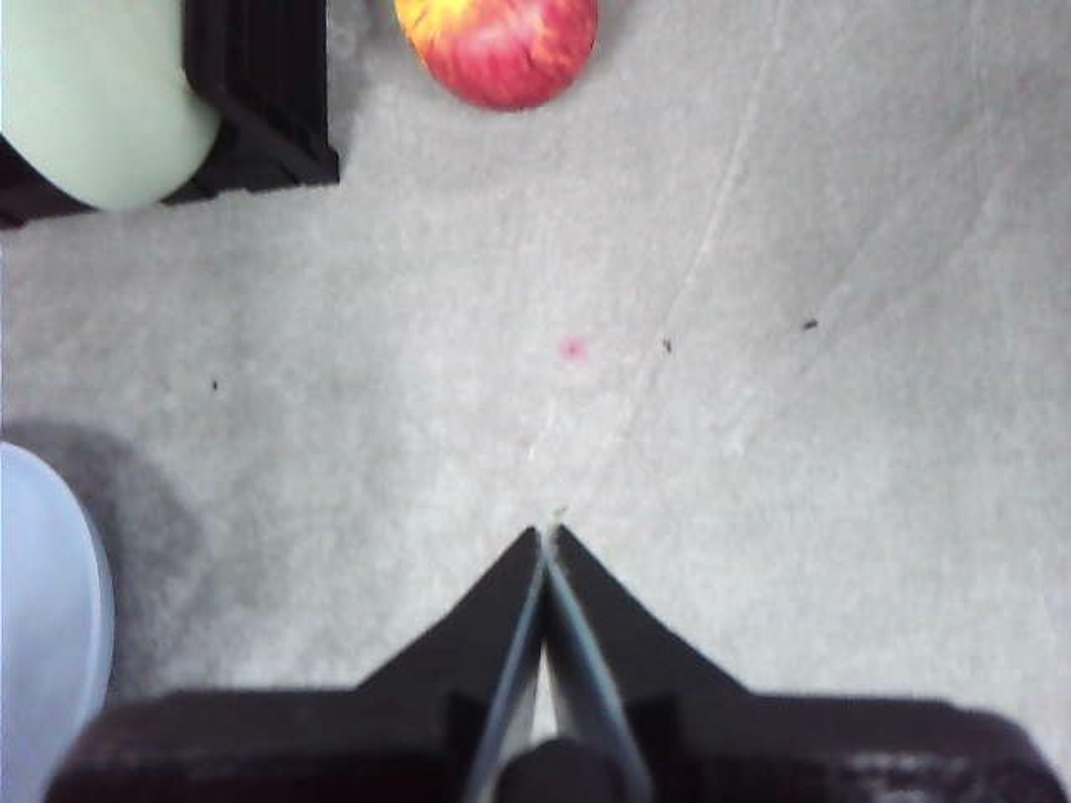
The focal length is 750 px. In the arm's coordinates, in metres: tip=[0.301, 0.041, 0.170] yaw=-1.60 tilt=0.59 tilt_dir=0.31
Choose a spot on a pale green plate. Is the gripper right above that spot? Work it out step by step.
Pale green plate: at (92, 92)
Spot straight below the gripper: (634, 541)
Error right in the picture ≈ -0.139 m
Error up in the picture ≈ 0.123 m
Picture right, in the arm's axes = (cos(yaw), sin(yaw)) = (cos(-1.60), sin(-1.60)) = (-0.029, -1.000)
Picture up, in the arm's axes = (-sin(yaw), cos(yaw)) = (1.000, -0.029)
Move = error right × picture right + error up × picture up = -0.139 × (-0.029, -1.000) + 0.123 × (1.000, -0.029) = (0.127, 0.135) m
Target = tip + move = (0.301, 0.041) + (0.127, 0.135) = (0.428, 0.176) m
Distance to move = √(0.127² + 0.135²) = 0.185 m
Lined up (within 0.02 m)? 0.185 ≥ 0.02, so no
